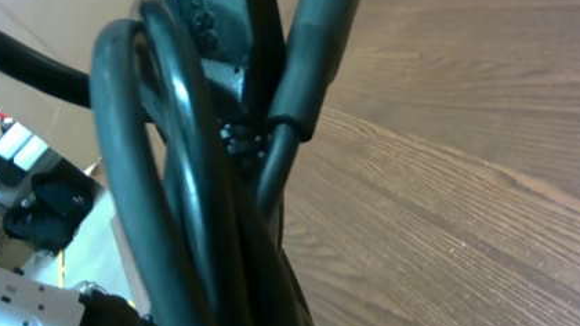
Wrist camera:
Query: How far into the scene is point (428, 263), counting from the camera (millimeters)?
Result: 416 millimeters
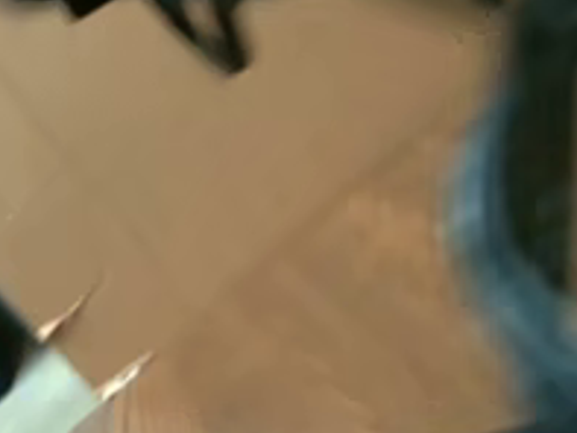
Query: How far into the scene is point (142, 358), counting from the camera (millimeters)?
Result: 1044 millimeters
